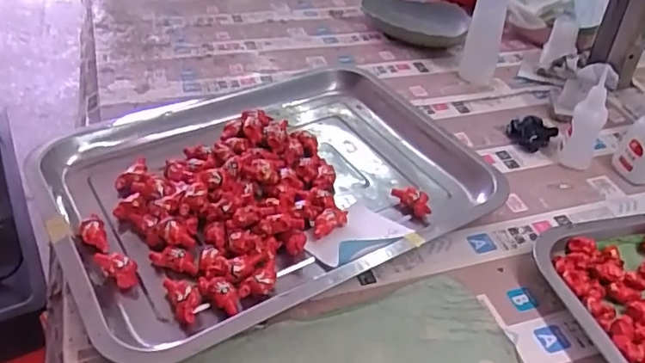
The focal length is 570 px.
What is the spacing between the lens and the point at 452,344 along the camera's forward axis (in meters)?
0.389

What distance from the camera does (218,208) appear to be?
1.460 ft

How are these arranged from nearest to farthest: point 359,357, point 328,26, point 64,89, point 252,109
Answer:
point 359,357, point 252,109, point 328,26, point 64,89

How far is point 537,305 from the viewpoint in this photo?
16.56 inches

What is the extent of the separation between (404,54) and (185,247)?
413 mm

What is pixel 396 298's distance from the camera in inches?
16.32

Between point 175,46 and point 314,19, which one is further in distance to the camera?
point 314,19

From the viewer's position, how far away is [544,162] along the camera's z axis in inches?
21.93

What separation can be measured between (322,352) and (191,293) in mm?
96

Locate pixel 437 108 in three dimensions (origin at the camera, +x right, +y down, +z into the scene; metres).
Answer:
(0.124, -0.078, 0.618)

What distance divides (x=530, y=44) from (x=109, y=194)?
0.569 m

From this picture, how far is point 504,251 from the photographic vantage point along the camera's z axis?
0.462 metres

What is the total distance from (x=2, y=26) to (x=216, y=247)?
250.3 centimetres

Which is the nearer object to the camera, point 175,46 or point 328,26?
point 175,46

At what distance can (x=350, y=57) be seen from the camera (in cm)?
71.3

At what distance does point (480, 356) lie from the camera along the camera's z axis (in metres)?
0.385

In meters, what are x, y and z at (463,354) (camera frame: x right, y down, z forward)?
(0.094, 0.116, 0.384)

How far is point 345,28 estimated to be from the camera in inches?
30.69

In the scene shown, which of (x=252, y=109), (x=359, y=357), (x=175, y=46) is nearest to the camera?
(x=359, y=357)

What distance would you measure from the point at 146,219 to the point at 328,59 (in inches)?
14.11

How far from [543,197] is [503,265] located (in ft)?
0.337

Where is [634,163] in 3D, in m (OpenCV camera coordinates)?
(0.286, -0.017, 0.526)
